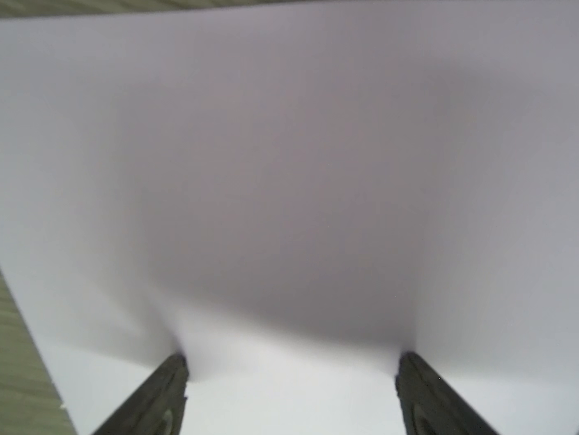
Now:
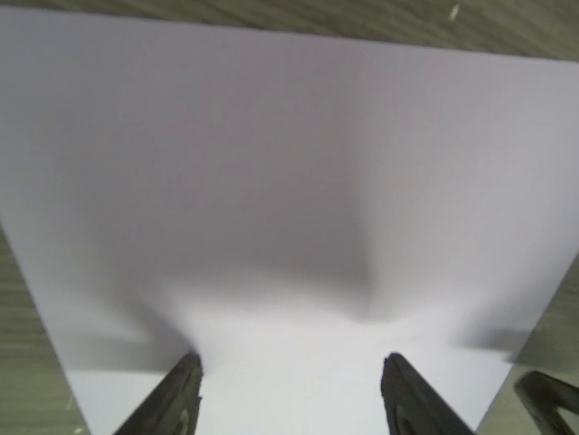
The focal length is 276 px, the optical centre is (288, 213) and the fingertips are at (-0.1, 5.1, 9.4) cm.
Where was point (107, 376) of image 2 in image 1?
[100, 361]
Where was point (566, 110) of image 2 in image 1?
out of view
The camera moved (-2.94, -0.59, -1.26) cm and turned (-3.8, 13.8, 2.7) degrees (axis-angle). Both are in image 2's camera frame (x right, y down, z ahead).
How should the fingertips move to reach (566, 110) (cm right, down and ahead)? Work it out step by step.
Same point in image 1: out of view, so can't triangulate
Depth by eye ~ 8.4 cm
Right of the camera ~ 8.5 cm
Down from the camera ~ -2.9 cm
From the fingertips = (right, down, depth) - fingertips = (8.5, -2.9, 8.4) - (-0.1, 5.1, 9.4) = (8.6, -8.0, -1.0) cm
Between the fingers? no
